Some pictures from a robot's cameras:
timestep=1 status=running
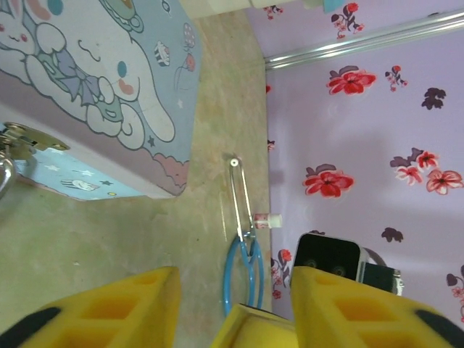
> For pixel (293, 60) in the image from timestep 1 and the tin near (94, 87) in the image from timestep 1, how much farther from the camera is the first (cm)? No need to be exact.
~69 cm
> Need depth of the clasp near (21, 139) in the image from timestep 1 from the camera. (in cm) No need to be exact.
~10 cm
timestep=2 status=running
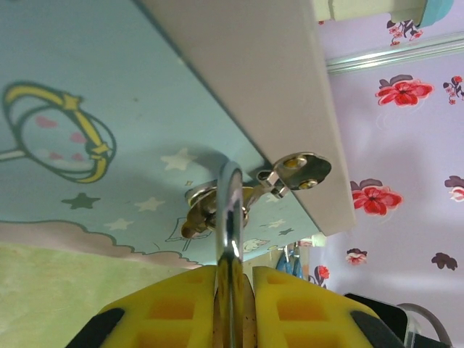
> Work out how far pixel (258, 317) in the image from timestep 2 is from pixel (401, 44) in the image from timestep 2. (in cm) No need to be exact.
~83 cm
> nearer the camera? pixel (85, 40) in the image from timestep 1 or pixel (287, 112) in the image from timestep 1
Pixel (85, 40) in the image from timestep 1
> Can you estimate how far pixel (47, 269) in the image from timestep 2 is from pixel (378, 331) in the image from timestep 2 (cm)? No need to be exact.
~12 cm
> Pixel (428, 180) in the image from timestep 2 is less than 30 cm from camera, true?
No
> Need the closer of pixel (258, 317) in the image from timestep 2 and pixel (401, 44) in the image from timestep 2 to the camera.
Pixel (258, 317) in the image from timestep 2
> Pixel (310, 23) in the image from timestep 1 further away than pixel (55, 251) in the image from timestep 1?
Yes
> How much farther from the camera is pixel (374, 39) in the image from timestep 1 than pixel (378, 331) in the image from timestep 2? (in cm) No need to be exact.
68 cm
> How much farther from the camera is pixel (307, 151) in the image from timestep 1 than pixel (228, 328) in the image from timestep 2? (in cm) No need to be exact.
68 cm
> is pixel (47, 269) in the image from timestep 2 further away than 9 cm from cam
Yes
